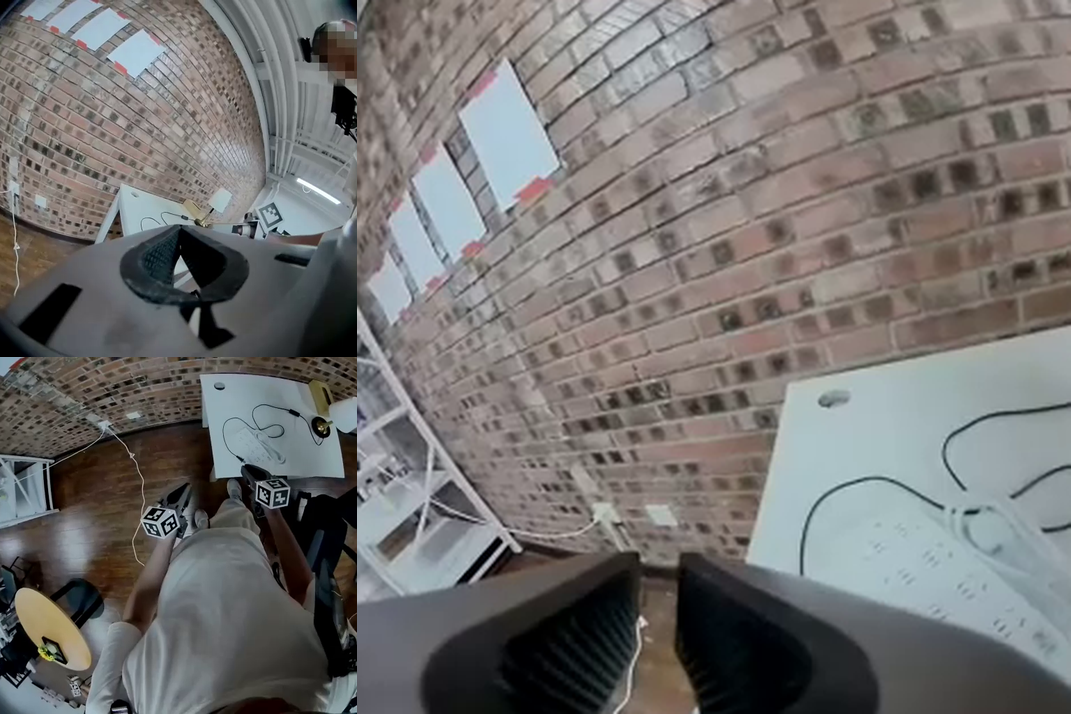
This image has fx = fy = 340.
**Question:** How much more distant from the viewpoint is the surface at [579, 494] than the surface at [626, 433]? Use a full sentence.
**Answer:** Seen from the camera, the surface at [579, 494] lies further off than the surface at [626, 433] by about 217 mm.

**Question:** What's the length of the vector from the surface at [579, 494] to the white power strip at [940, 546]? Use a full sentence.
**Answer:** The distance separating the surface at [579, 494] and the white power strip at [940, 546] is roughly 1152 mm.

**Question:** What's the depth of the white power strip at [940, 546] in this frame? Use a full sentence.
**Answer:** The white power strip at [940, 546] appears at a camera distance of 279 mm.

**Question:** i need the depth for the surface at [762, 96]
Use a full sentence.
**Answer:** The estimated depth of the surface at [762, 96] from the camera is 502 mm.

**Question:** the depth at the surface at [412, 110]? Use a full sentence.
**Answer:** The depth of the surface at [412, 110] is 643 mm.

